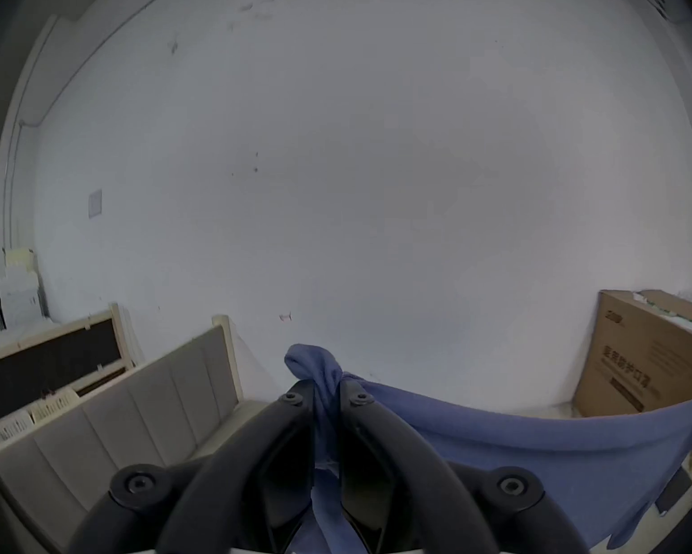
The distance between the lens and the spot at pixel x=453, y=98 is 658 mm.
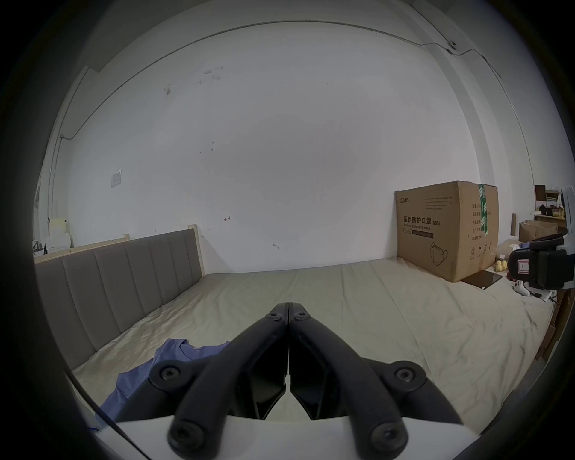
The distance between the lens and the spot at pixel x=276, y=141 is 1092 mm.
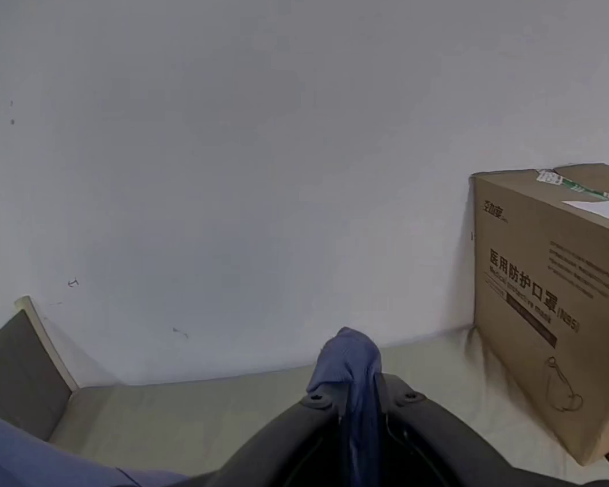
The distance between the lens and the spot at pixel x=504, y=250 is 694 mm.
